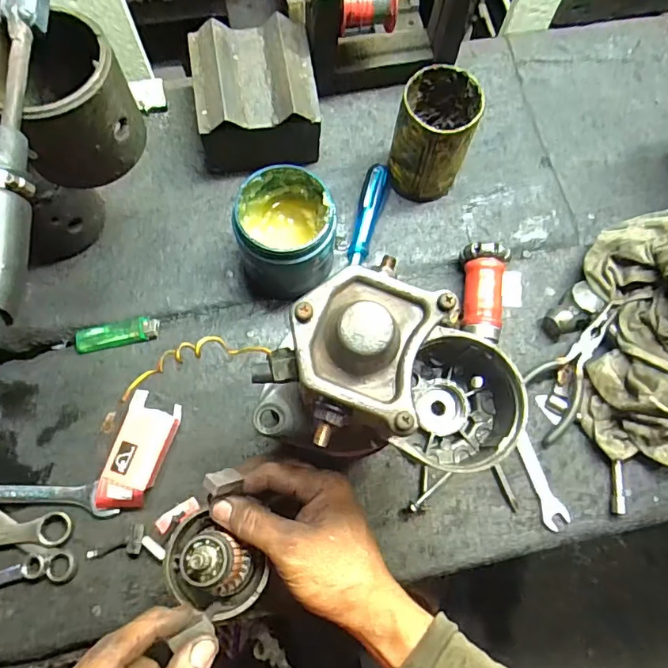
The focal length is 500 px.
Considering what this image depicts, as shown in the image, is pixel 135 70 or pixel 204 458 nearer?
pixel 204 458

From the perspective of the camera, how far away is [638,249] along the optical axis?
1.563ft

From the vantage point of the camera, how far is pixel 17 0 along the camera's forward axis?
30.3 cm

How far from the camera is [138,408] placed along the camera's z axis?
0.46m

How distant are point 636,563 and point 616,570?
0.06 meters

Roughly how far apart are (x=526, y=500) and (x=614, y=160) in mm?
409

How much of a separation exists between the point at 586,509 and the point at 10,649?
527 mm

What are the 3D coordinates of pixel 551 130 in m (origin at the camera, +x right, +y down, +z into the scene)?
(0.260, -0.244, 0.603)

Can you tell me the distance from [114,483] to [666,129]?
0.72 m

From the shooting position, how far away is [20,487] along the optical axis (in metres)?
0.47

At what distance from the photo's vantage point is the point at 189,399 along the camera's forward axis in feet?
1.64

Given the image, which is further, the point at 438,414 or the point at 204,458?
the point at 204,458

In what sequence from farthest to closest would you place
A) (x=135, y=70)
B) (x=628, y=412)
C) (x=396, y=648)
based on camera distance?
(x=135, y=70)
(x=628, y=412)
(x=396, y=648)

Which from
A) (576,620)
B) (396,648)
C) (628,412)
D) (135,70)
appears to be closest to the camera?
(396,648)

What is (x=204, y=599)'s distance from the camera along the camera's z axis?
13.70 inches

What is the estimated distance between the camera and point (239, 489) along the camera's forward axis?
34.9 centimetres

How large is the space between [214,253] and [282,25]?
23.7cm

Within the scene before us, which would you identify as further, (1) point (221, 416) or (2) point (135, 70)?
(2) point (135, 70)

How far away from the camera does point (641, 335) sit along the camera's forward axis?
46.7 cm

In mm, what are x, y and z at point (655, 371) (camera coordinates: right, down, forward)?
(285, 33, 448)

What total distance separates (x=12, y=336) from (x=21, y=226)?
280 millimetres

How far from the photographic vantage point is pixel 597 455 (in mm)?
486

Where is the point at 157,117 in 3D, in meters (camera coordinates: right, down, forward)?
(-0.201, -0.246, 0.573)
